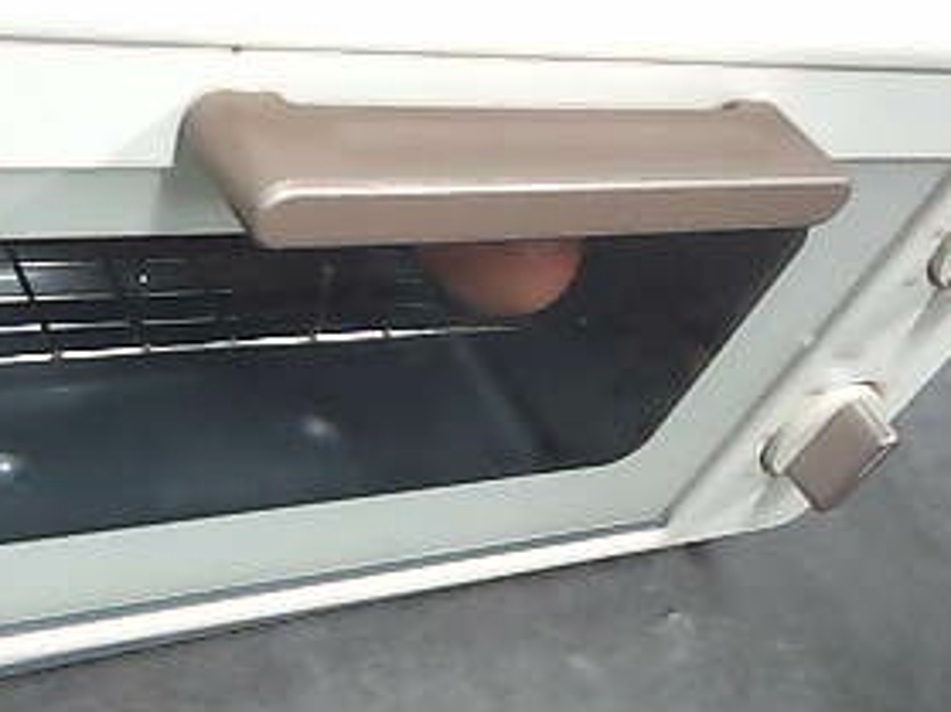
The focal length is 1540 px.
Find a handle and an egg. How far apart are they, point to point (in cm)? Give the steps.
Handle: pixel (311, 175), depth ≈ 24.4 cm
Egg: pixel (492, 277), depth ≈ 31.9 cm
Gap in the image plane ≈ 4.0 cm
Depth gap = 31.9 − 24.4 = 7.5 cm
Distance = √(gap in the image plane² + depth gap²) = √(4.0² + 7.5²) = 8.5 cm
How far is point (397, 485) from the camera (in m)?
0.39
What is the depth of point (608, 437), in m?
0.44
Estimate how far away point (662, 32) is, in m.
0.28
